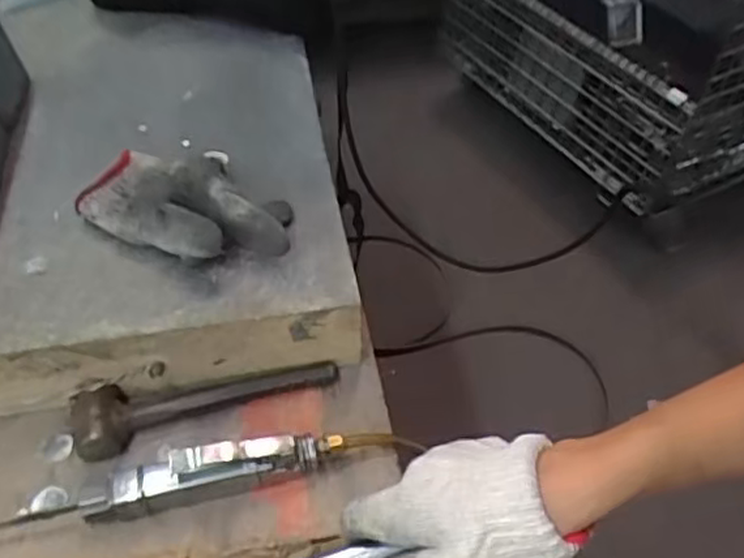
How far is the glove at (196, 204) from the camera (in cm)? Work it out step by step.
Edges: (75, 199), (293, 219)
Physical size parallel to the image plane ~ 16.8 cm
Size in the image = sqrt((293 - 75)**2 + (219 - 199)**2) = 219 px
Focal length ~ 730 px
Distance = focal length * physical size / size in the image = 730 * 16.8 / 219 = 56.0 cm
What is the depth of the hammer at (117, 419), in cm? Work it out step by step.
Edges: (73, 448), (334, 362)
Physical size parallel to the image plane ~ 20.3 cm
Size in the image = sqrt((334 - 73)**2 + (448 - 362)**2) = 275 px
Distance = focal length * physical size / size in the image = 730 * 20.3 / 275 = 53.9 cm
